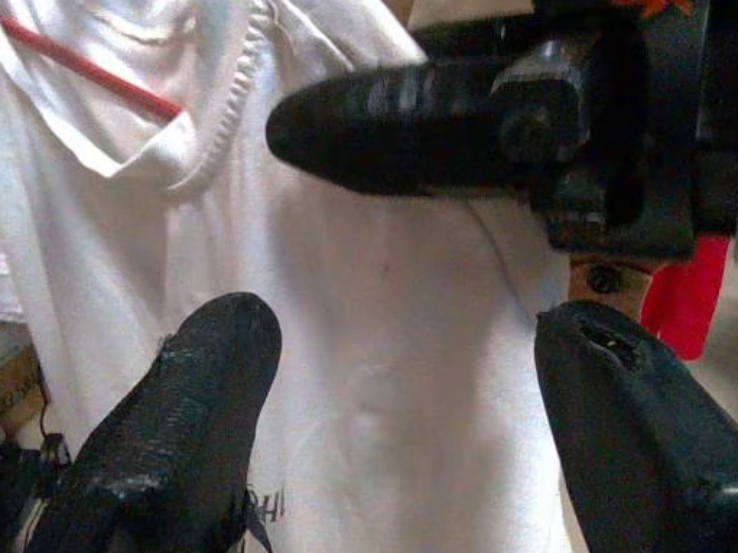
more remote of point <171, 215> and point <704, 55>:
point <171, 215>
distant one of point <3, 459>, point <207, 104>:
point <3, 459>
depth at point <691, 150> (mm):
105
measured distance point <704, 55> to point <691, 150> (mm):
20
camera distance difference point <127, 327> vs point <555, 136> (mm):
275
